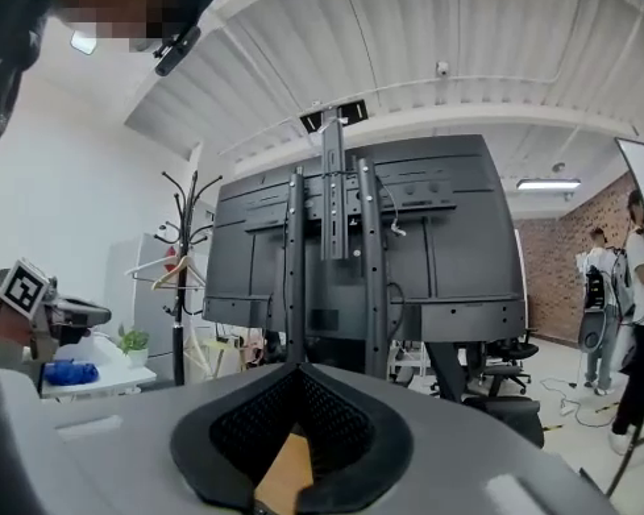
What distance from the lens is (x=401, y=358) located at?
2.639 meters

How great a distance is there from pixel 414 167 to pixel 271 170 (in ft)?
1.912

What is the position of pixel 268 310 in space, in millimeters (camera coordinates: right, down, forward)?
(-184, 180, 649)

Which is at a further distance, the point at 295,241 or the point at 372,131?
the point at 372,131

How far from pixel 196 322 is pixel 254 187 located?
159.2cm

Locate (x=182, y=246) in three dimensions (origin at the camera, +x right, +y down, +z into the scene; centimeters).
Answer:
(-63.0, -5.7, 78.1)

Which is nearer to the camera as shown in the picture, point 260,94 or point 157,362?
point 157,362

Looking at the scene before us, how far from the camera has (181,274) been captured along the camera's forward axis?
0.758m

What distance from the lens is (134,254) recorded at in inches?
38.40

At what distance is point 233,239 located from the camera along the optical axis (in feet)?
2.622

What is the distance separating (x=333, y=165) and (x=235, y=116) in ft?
6.281

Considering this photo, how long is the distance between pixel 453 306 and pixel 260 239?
67.6 cm

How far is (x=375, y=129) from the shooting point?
1844 mm

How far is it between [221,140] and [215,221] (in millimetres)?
1840

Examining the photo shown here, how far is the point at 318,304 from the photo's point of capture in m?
0.577

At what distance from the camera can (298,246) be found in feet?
1.759

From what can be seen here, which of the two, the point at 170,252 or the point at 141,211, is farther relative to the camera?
the point at 141,211

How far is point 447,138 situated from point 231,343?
1796mm

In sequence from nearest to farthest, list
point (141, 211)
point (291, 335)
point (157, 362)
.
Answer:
point (291, 335), point (157, 362), point (141, 211)

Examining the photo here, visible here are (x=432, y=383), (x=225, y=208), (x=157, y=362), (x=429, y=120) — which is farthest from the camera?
(x=432, y=383)

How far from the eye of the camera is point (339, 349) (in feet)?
3.138

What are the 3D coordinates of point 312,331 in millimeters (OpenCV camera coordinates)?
(-25, 218, 562)

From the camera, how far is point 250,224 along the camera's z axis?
0.669 meters
